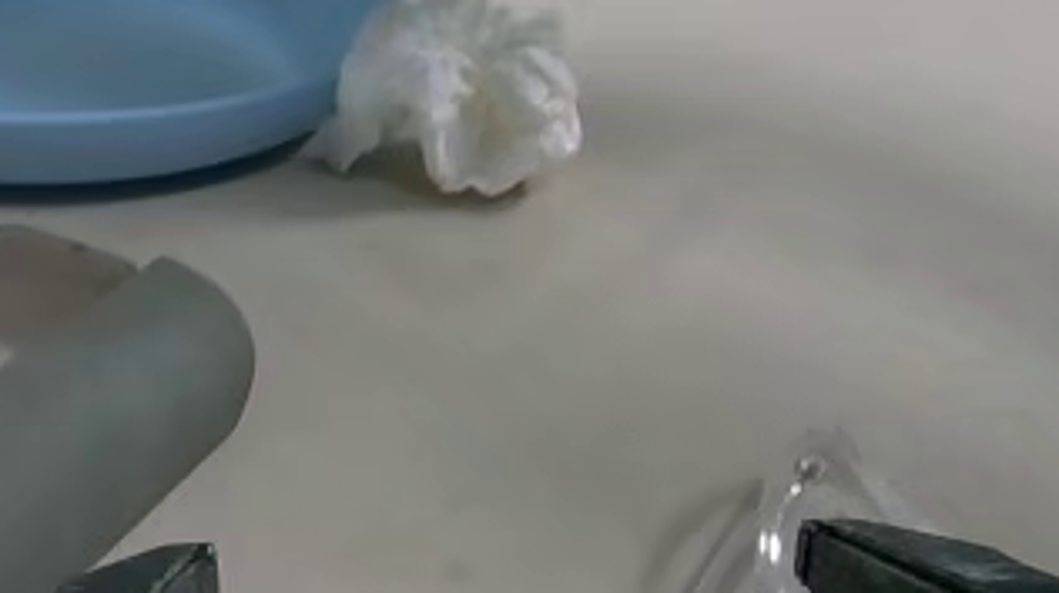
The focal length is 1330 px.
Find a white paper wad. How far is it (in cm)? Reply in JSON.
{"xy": [457, 92], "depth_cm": 29.9}
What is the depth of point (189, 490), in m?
0.210
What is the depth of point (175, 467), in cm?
19.8
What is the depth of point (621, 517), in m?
0.215
